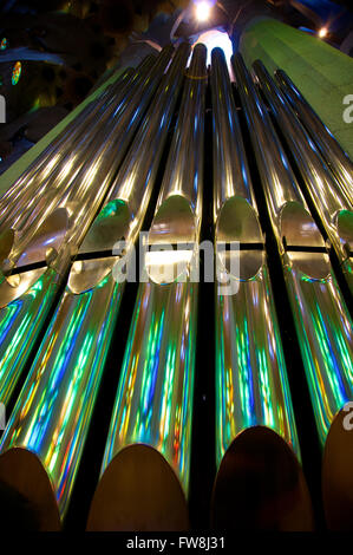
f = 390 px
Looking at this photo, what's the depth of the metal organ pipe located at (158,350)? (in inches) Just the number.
34.2
